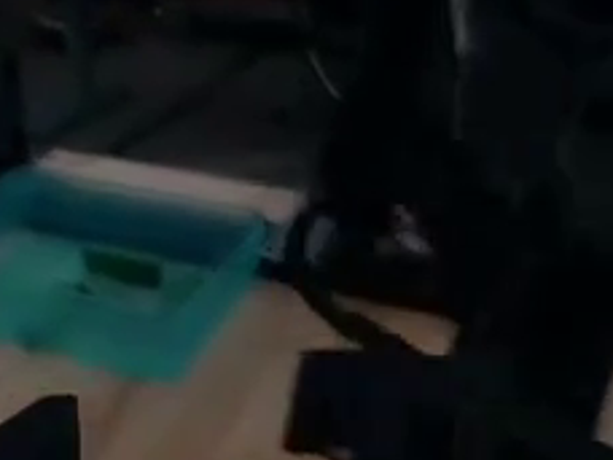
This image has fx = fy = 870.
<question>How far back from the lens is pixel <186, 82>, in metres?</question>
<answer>3.78 m.</answer>
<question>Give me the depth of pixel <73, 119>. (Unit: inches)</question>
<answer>131 in.</answer>
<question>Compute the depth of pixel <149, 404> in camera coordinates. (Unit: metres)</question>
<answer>0.61 m.</answer>
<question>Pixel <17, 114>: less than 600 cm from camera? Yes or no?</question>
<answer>Yes.</answer>
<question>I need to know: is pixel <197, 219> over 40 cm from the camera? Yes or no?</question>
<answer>Yes.</answer>
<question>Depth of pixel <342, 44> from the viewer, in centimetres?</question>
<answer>319 cm.</answer>
